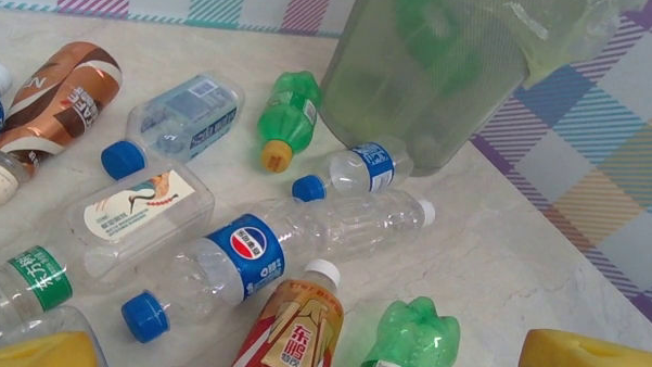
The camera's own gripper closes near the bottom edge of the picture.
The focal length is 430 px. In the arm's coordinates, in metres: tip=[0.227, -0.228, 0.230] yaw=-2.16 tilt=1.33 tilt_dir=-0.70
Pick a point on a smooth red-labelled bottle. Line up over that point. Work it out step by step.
Smooth red-labelled bottle: pixel (288, 351)
Going straight down, the gripper lands: below the image
Gap right in the image ≈ 0.053 m
Gap up in the image ≈ 0.087 m
Image right, in the arm's axes = (cos(yaw), sin(yaw)) = (cos(-2.16), sin(-2.16)) = (-0.556, -0.831)
Image up, in the arm's axes = (-sin(yaw), cos(yaw)) = (0.831, -0.556)
Move = gap right × image right + gap up × image up = 0.053 × (-0.556, -0.831) + 0.087 × (0.831, -0.556) = (0.043, -0.092) m
Goal = tip + move = (0.227, -0.228) + (0.043, -0.092) = (0.270, -0.320) m
Length of the move = √(0.043² + (-0.092)²) = 0.102 m
Lined up already (within 0.02 m)? 0.102 ≥ 0.02, so no
